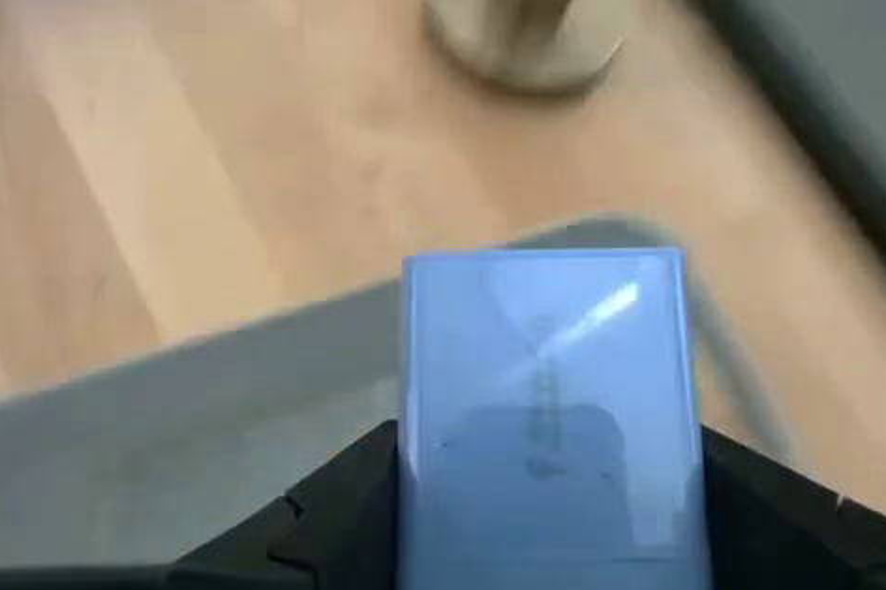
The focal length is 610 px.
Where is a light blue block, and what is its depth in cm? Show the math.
Position in the image: (554, 532)
Edge pixels: (402, 437), (699, 437)
Apparent span = 699 - 402 = 297 px
Real span: about 4.1 cm
Distance from the camera = focal length * real span / apparent span = 610 * 4.1 / 297 = 8.4 cm
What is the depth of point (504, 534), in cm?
8.0
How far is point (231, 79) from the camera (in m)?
0.25
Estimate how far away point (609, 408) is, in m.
0.08
